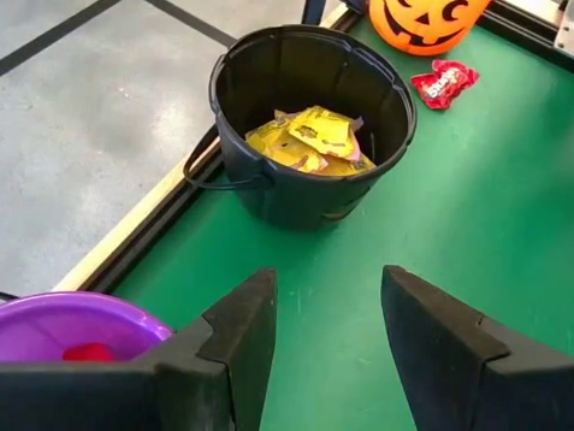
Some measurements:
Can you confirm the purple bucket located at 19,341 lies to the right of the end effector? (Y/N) N.
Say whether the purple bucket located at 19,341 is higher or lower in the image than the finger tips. Lower.
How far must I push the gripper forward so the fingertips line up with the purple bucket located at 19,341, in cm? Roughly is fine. 10
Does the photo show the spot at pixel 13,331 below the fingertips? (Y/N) Y.
